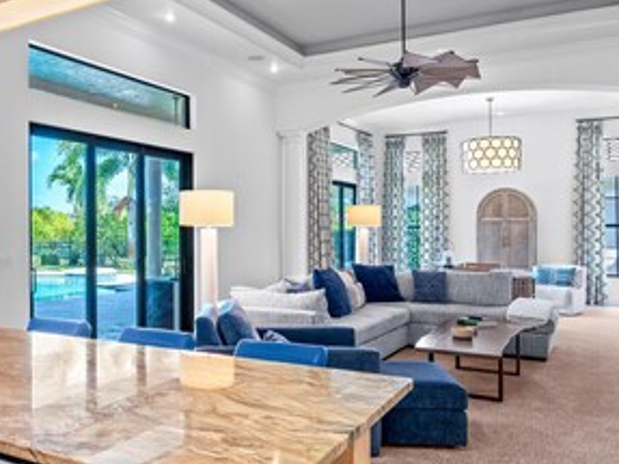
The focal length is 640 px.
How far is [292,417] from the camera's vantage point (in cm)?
168

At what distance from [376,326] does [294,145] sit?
3.29 metres

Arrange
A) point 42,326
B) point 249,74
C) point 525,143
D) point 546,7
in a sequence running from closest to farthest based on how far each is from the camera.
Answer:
point 42,326
point 546,7
point 249,74
point 525,143

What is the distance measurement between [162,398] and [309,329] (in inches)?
97.9

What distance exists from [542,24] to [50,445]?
644 centimetres

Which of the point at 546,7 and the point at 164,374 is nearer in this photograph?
the point at 164,374

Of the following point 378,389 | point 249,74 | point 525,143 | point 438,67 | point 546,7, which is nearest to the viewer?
point 378,389

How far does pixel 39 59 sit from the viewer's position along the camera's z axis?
5042 millimetres

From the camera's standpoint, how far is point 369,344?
6079 mm

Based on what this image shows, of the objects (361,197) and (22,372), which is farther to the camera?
(361,197)

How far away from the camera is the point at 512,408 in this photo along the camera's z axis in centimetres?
500

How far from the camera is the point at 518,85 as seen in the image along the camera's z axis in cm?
753

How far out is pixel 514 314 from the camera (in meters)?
7.16

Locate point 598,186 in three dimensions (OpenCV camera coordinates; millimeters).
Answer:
(4777, -781, 11631)

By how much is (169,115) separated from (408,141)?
7.20 metres

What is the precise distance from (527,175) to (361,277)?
18.5 feet

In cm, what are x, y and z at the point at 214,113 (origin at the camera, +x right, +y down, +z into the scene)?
(-113, -138, 728)

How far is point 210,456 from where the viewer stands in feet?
4.45

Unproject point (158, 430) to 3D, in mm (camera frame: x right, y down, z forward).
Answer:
(-373, 482, 1517)

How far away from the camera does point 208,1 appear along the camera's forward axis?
5.59m

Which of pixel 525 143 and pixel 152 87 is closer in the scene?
pixel 152 87

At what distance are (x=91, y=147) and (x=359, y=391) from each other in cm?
437

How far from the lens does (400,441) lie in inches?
161
